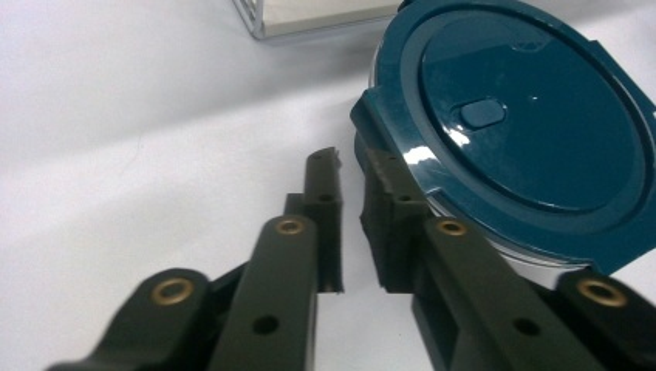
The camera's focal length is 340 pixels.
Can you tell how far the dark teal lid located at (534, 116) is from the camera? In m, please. 0.151
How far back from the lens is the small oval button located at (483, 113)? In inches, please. 5.6
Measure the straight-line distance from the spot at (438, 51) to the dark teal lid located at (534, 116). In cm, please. 5.2
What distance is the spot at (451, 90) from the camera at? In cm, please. 14.5
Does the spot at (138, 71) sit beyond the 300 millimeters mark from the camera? No.
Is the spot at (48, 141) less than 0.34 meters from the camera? Yes.
